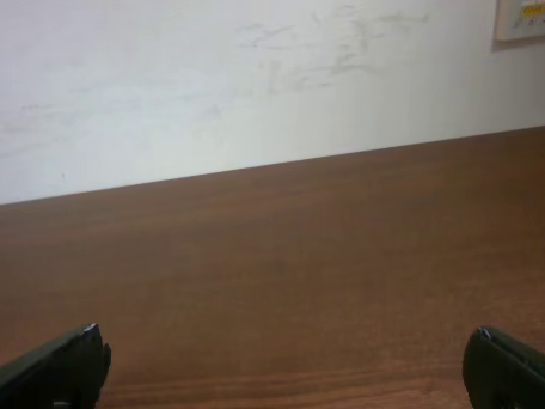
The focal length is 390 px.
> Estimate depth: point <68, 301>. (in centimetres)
Close to 40.3 centimetres.
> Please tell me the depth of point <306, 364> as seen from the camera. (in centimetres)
Somewhere near 29.1 centimetres.
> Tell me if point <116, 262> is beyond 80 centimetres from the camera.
no
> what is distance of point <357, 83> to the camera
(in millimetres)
Approximately 573 millimetres.
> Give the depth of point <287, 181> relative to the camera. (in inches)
22.3 inches from the camera.
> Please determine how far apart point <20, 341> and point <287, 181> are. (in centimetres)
Estimated: 36.3 centimetres.
